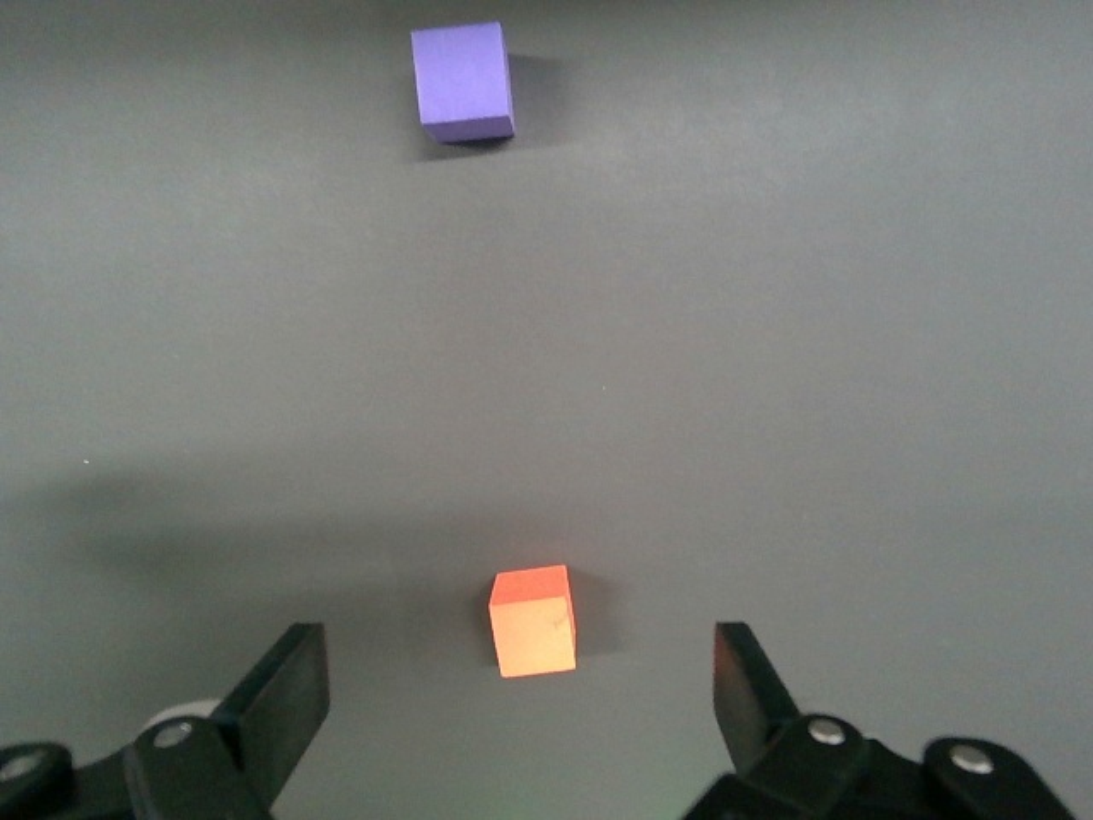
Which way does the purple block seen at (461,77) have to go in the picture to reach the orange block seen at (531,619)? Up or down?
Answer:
down
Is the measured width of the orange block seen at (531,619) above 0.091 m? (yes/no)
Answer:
no
